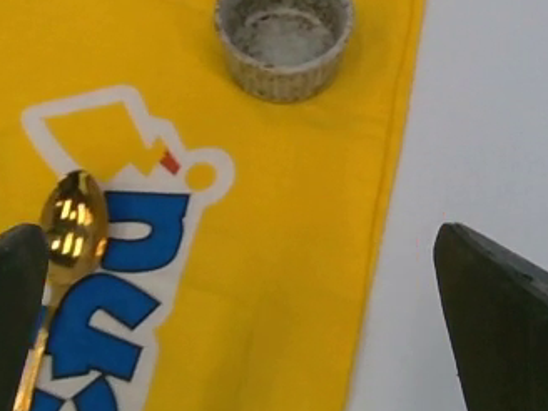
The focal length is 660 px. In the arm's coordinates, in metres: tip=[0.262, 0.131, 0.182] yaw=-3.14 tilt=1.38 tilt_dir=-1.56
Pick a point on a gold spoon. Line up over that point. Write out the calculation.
Gold spoon: at (76, 208)
Going straight down, the gripper lands at: (256, 373)
Error right in the picture ≈ -0.084 m
Error up in the picture ≈ 0.071 m
Picture right, in the arm's axes = (cos(yaw), sin(yaw)) = (cos(-3.14), sin(-3.14)) = (-1.000, -0.002)
Picture up, in the arm's axes = (-sin(yaw), cos(yaw)) = (0.002, -1.000)
Move = error right × picture right + error up × picture up = -0.084 × (-1.000, -0.002) + 0.071 × (0.002, -1.000) = (0.084, -0.071) m
Goal = tip + move = (0.262, 0.131) + (0.084, -0.071) = (0.346, 0.060) m
Length of the move = √(0.084² + (-0.071)²) = 0.110 m
Lined up before moving (within 0.02 m)? 0.110 ≥ 0.02, so no
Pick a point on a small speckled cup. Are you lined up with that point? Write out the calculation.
Small speckled cup: at (283, 12)
Going straight down, the gripper lands at: (256, 373)
Error right in the picture ≈ 0.016 m
Error up in the picture ≈ 0.197 m
Picture right, in the arm's axes = (cos(yaw), sin(yaw)) = (cos(-3.14), sin(-3.14)) = (-1.000, -0.002)
Picture up, in the arm's axes = (-sin(yaw), cos(yaw)) = (0.002, -1.000)
Move = error right × picture right + error up × picture up = 0.016 × (-1.000, -0.002) + 0.197 × (0.002, -1.000) = (-0.016, -0.197) m
Goal = tip + move = (0.262, 0.131) + (-0.016, -0.197) = (0.246, -0.066) m
Length of the move = √((-0.016)² + (-0.197)²) = 0.198 m
Lined up (within 0.02 m)? 0.198 ≥ 0.02, so no
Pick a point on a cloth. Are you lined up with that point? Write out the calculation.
Cloth: at (39, 45)
Going straight down, the gripper lands at: (256, 373)
Error right in the picture ≈ -0.124 m
Error up in the picture ≈ 0.180 m
Picture right, in the arm's axes = (cos(yaw), sin(yaw)) = (cos(-3.14), sin(-3.14)) = (-1.000, -0.002)
Picture up, in the arm's axes = (-sin(yaw), cos(yaw)) = (0.002, -1.000)
Move = error right × picture right + error up × picture up = -0.124 × (-1.000, -0.002) + 0.180 × (0.002, -1.000) = (0.124, -0.180) m
Goal = tip + move = (0.262, 0.131) + (0.124, -0.180) = (0.386, -0.049) m
Length of the move = √(0.124² + (-0.180)²) = 0.219 m
Lined up (within 0.02 m)? 0.219 ≥ 0.02, so no
